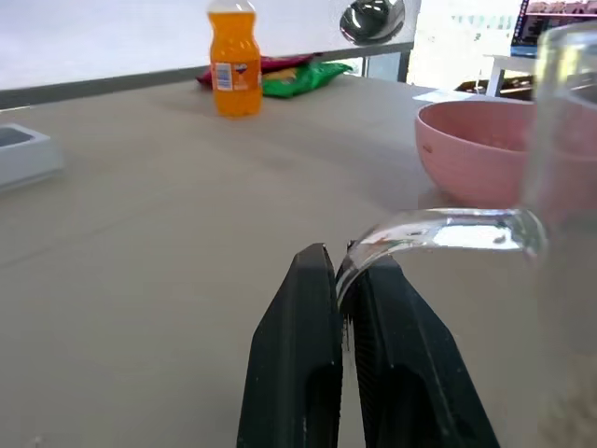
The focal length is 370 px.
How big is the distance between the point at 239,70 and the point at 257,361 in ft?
1.398

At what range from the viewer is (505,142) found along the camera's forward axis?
0.291 m

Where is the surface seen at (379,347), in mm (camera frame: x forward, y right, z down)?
(63, 13, 20)

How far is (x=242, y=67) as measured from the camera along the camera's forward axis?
16.96 inches

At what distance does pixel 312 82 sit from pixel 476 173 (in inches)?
17.36

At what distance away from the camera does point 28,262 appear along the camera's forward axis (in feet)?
0.665

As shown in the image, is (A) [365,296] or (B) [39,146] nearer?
(A) [365,296]

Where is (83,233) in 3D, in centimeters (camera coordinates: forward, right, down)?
(22.9, -13.4, 0.4)

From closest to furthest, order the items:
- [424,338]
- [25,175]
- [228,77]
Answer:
[424,338] → [25,175] → [228,77]

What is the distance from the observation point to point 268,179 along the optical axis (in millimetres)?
300

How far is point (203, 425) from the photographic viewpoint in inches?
4.71

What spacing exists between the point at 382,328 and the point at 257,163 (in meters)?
0.278

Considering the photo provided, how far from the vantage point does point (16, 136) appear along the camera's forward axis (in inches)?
12.23

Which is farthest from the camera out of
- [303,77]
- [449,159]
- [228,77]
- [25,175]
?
[303,77]

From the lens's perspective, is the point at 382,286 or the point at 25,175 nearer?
the point at 382,286

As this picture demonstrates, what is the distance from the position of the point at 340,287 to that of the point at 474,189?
17.3 centimetres

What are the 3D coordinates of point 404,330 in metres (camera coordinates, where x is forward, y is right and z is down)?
(0.065, 0.018, 0.018)

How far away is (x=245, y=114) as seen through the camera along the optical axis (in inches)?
18.37

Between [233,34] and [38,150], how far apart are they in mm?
243

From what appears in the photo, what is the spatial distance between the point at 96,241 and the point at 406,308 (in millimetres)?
208

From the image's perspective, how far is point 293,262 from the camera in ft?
0.266

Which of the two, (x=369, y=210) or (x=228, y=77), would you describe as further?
(x=228, y=77)

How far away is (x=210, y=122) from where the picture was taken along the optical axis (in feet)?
1.450
